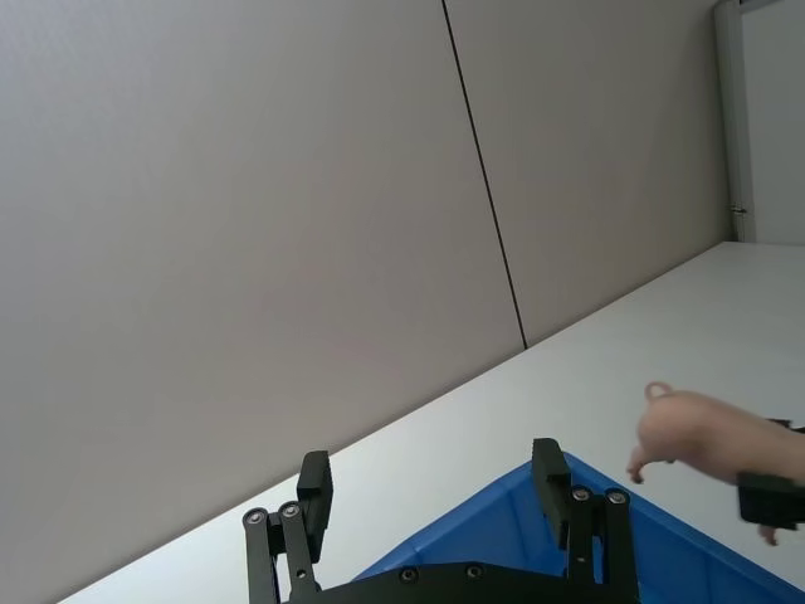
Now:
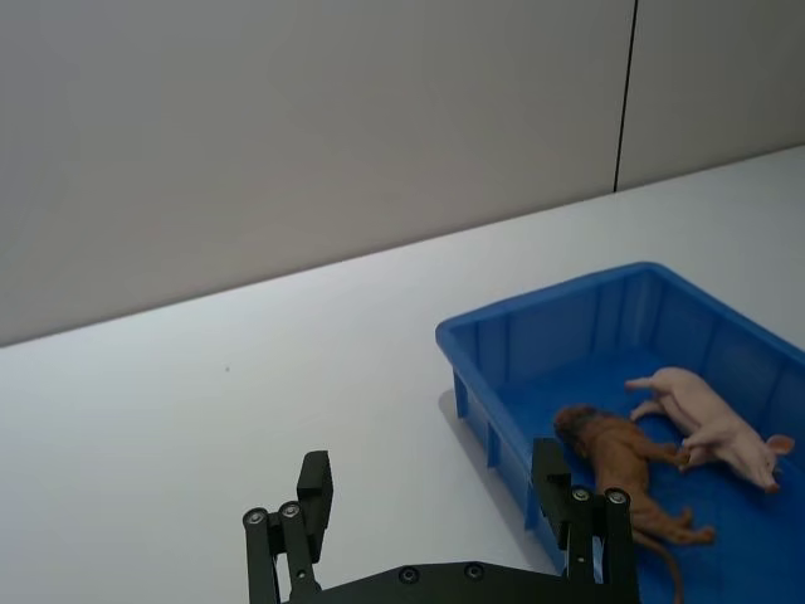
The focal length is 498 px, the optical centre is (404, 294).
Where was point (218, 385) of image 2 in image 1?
out of view
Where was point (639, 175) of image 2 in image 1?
[543, 327]
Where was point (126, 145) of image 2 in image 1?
[1, 438]
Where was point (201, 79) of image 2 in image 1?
[81, 354]
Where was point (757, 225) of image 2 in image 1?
[661, 359]
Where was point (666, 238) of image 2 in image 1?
[580, 392]
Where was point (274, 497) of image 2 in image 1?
out of view
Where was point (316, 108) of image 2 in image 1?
[206, 351]
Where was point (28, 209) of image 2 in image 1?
out of view
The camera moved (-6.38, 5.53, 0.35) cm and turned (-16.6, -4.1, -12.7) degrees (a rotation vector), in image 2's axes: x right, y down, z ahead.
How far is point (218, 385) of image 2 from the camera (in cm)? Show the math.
Match in image 1: out of view, so can't triangulate
Depth by eye ≈ 39.9 cm
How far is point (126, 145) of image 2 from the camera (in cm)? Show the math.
Match in image 1: (1, 438)
Lens distortion: small
Without the rotation = (1, 438) rotated by (16.6, 4.1, 12.7) degrees = (57, 206)
Disparity in x = 57 − 126 = -69 px
Pixels from centre = 57 − 404 = -347 px
Depth = (focal length × move right − pixels from centre × move ahead) / disparity = (498 × (-6.38) − (-347) × 0.35) / (-69) = (-3177.24 − (-121.45)) / (-69) = -3055.79 / (-69) = 44.3 cm
